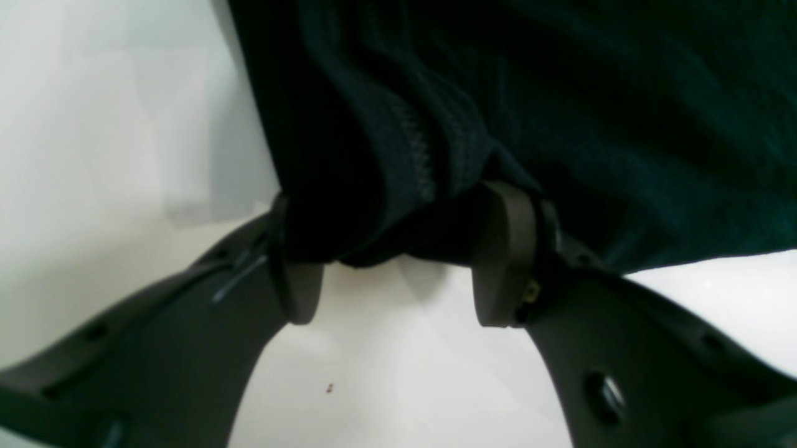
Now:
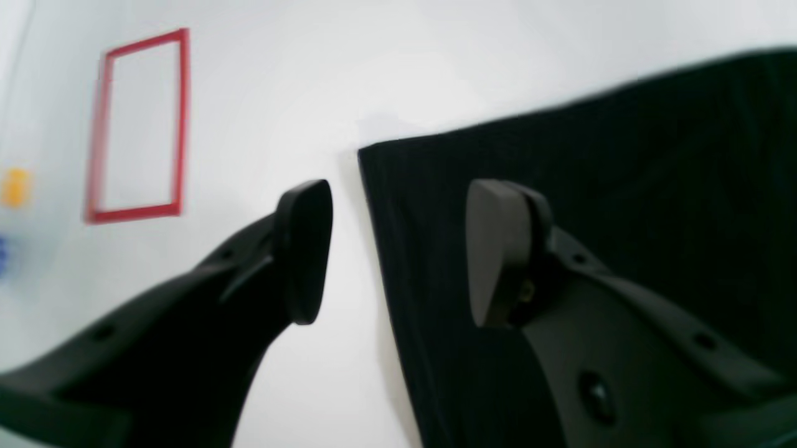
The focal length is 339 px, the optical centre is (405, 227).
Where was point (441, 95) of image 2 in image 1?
out of view
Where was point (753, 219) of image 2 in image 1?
[650, 31]
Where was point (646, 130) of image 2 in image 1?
out of view
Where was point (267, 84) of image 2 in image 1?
out of view
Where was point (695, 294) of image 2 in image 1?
[580, 129]
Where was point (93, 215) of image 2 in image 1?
out of view
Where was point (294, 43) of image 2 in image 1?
out of view
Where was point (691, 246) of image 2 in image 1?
[575, 64]
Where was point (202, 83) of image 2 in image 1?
out of view
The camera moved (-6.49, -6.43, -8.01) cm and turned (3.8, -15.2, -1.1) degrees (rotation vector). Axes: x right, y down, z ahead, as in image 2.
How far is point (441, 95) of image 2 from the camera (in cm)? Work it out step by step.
Match in image 1: out of view, so can't triangulate
Estimated depth ≈ 24.2 cm
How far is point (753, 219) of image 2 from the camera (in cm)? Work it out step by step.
Match in image 1: (650, 31)
Lens distortion: small
With the camera's turn undone = (650, 31) rotated by (-3.8, 15.2, 1.1) degrees = (813, 17)
Disparity in y = 17 - 219 = -202 px
Pixels from centre = 17 - 227 = -210 px
Depth = (focal length * move down - pixels from centre * move ahead) / disparity = (339 * (-6.43) - (-210) * (-8.01)) / (-202) = (-2179.77 - 1682.1) / (-202) = -3861.87 / (-202) = 19.1 cm
